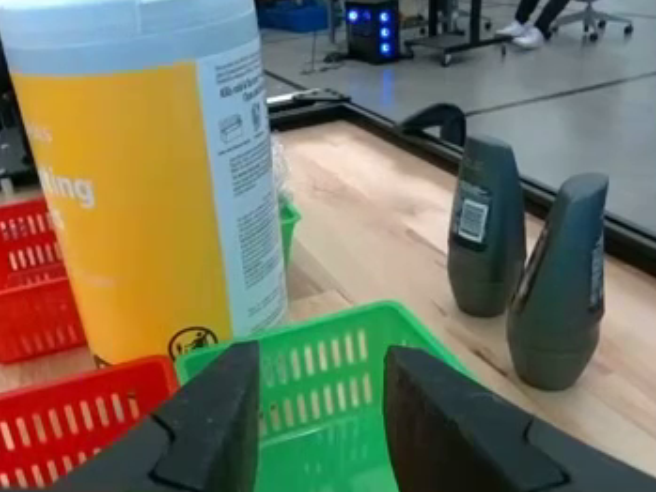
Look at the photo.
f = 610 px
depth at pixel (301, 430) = 301 millimeters
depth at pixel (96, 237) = 248 millimeters
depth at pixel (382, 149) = 687 millimeters
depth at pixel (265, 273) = 291 millimeters
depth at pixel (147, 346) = 272 millimeters
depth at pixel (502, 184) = 350 millimeters
